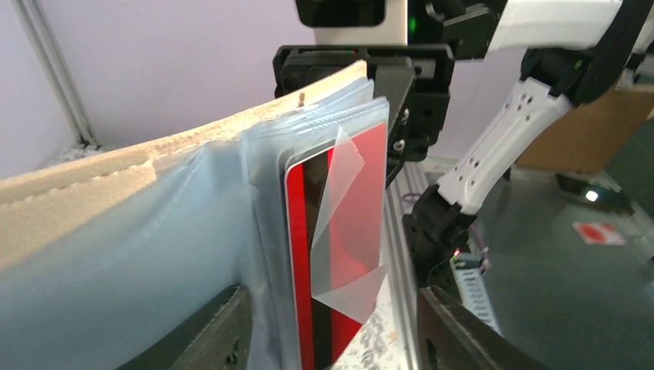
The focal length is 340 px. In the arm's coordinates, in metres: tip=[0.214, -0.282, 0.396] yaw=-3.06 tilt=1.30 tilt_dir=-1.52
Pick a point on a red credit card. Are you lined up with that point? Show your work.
Red credit card: at (328, 329)
Where the gripper would land, going straight down: (327, 344)
Offset right in the picture ≈ 0.000 m
Offset up in the picture ≈ 0.005 m
Picture right, in the arm's axes = (cos(yaw), sin(yaw)) = (cos(-3.06), sin(-3.06)) = (-0.997, -0.082)
Picture up, in the arm's axes = (-sin(yaw), cos(yaw)) = (0.082, -0.997)
Move = offset right × picture right + offset up × picture up = 0.000 × (-0.997, -0.082) + 0.005 × (0.082, -0.997) = (0.000, -0.005) m
Goal = tip + move = (0.214, -0.282) + (0.000, -0.005) = (0.214, -0.287) m
Length of the move = √(0.000² + (-0.005)²) = 0.005 m
Lined up (within 0.02 m)? 0.005 < 0.02, so yes
